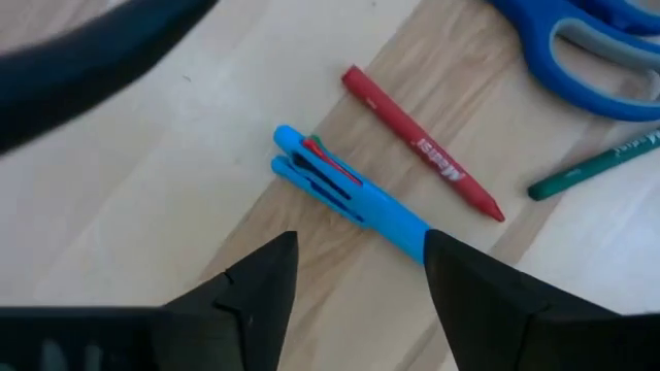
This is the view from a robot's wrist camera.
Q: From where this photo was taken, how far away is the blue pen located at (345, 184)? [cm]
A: roughly 12.4 cm
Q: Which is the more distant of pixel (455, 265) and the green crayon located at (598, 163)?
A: the green crayon located at (598, 163)
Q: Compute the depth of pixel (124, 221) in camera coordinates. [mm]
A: roughly 124 mm
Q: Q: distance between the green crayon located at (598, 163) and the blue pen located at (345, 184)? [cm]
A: roughly 10.9 cm
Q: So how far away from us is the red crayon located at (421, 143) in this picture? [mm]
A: roughly 131 mm
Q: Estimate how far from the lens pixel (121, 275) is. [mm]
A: roughly 125 mm
